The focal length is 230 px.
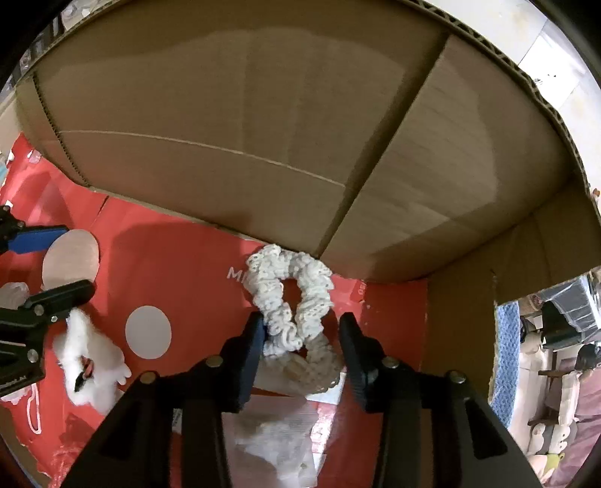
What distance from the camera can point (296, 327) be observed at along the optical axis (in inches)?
4.33

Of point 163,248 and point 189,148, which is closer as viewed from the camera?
point 189,148

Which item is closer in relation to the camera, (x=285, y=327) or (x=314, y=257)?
(x=285, y=327)

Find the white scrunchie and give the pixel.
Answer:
(289, 300)

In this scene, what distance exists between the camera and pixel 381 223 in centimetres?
9.4

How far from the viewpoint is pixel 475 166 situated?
0.176 ft

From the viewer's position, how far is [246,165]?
0.086 metres

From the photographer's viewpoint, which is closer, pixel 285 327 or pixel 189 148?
pixel 189 148

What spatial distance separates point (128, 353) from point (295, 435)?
108mm

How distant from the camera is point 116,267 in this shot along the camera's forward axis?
0.117 metres

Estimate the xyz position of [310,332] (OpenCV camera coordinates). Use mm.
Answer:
(4, 35, 108)

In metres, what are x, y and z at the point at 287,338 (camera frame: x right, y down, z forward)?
(-0.006, 0.037, 0.107)

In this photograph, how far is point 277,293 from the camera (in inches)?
4.53

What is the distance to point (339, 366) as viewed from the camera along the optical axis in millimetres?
104

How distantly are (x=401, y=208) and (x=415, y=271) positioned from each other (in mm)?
53

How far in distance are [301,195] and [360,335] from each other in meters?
0.066

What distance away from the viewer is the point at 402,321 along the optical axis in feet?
0.418

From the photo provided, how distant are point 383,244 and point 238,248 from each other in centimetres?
8.4
